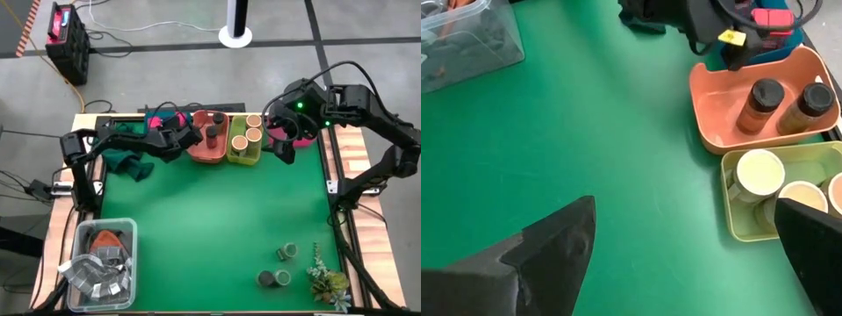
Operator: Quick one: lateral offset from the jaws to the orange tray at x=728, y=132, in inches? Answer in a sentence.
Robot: The horizontal offset in the image from the tool tip to the orange tray at x=728, y=132 is 4.0in right.
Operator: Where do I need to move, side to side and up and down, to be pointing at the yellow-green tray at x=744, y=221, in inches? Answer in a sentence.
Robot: The horizontal and vertical correction to target the yellow-green tray at x=744, y=221 is 4.5in right and 7.5in down.
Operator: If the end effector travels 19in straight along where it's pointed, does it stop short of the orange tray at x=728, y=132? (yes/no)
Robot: no
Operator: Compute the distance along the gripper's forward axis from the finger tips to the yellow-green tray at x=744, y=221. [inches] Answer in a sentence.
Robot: The fingertips would draw level with the yellow-green tray at x=744, y=221 after a forward move of 11.1in.
